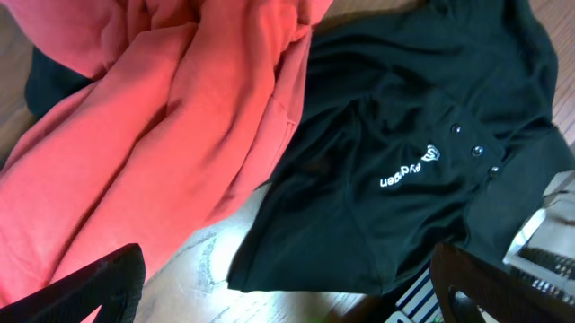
Input: Check the distance from my fingertips to the black garment at x=432, y=76. Report lengths in millimetres.
Output: 276 mm
Input: Check the distance from my fingertips to the white logo at x=432, y=156. Report lengths in millimetres.
Output: 273 mm
